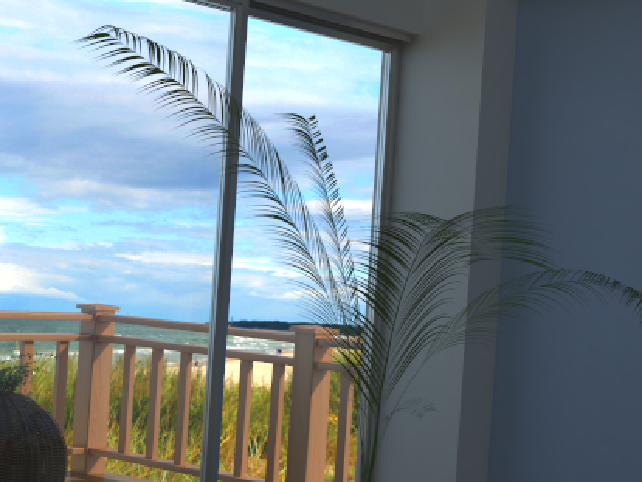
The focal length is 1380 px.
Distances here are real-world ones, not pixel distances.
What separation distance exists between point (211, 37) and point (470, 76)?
3.47ft

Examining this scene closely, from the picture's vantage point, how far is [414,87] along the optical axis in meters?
5.32

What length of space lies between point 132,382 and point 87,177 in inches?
26.4

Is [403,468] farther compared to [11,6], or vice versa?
[403,468]

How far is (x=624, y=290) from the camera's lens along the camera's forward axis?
4.86 m

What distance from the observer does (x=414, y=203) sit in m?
5.29

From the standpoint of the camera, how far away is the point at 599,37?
16.4 ft

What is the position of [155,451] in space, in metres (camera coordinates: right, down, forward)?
(-0.53, 0.68, 4.51)

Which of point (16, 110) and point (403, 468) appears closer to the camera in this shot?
point (16, 110)

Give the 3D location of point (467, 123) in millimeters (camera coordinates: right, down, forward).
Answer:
(550, -442, 5136)

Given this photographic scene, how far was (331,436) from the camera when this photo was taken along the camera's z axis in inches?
204

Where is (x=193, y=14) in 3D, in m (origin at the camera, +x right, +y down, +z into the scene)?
(-0.41, -0.74, 4.56)

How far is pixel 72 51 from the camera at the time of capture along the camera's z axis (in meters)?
4.22

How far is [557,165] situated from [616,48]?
18.9 inches

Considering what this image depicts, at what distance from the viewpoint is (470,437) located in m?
5.14

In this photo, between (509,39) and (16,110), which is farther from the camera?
(509,39)

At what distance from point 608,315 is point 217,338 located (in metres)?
1.40

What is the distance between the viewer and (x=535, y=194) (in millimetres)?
5145

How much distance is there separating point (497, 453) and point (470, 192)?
1000 mm

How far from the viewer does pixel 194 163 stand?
4584 mm

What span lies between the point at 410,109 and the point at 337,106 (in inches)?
13.2
